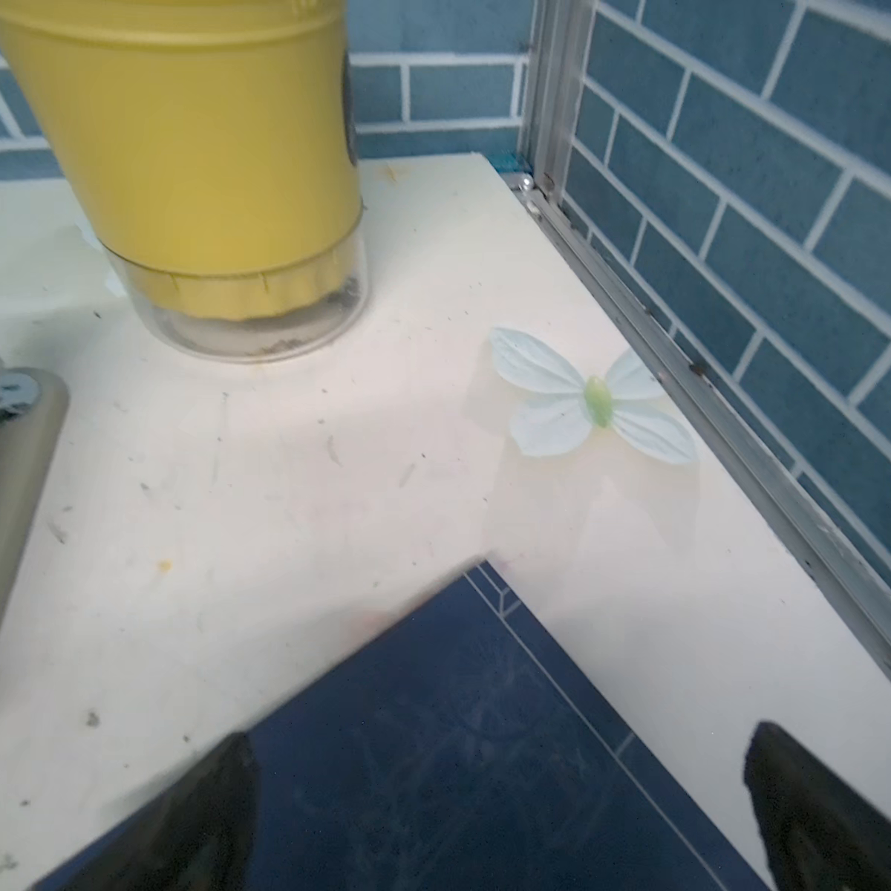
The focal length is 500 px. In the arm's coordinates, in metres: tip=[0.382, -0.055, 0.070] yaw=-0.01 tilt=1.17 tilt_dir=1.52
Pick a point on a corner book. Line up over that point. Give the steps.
Corner book: at (462, 732)
Spot straight below the gripper: (471, 789)
Offset right in the image ≈ -0.003 m
Offset up in the image ≈ 0.012 m
Image right, in the arm's axes = (cos(yaw), sin(yaw)) = (cos(-0.01), sin(-0.01)) = (1.000, -0.010)
Image up, in the arm's axes = (-sin(yaw), cos(yaw)) = (0.010, 1.000)
Move = offset right × image right + offset up × image up = -0.003 × (1.000, -0.010) + 0.012 × (0.010, 1.000) = (-0.003, 0.012) m
Target = tip + move = (0.382, -0.055) + (-0.003, 0.012) = (0.379, -0.043) m
Length of the move = √((-0.003)² + 0.012²) = 0.012 m
Lined up to begin with (within 0.02 m)? 0.012 < 0.02, so yes
